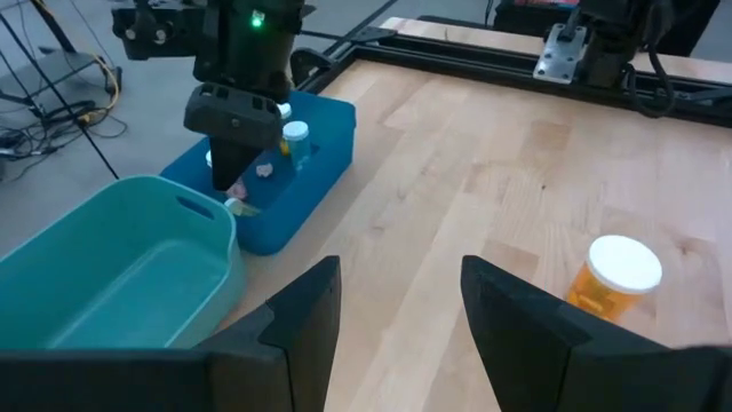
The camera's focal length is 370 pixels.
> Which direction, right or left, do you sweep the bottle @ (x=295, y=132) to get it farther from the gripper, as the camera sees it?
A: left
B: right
A
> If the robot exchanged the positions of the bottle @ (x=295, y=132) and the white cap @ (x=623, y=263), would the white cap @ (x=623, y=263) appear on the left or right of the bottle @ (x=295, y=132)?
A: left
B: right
A
